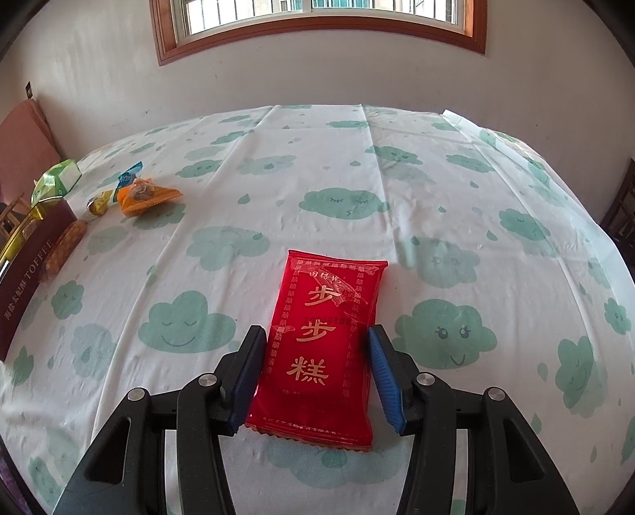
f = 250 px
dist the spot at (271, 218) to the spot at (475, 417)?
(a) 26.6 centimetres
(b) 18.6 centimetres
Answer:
(b)
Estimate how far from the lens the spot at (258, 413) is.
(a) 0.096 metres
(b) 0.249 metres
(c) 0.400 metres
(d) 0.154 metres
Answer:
(a)
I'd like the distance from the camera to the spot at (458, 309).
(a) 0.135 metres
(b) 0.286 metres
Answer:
(a)
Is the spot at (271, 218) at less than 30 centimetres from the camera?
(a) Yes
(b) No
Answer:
(a)
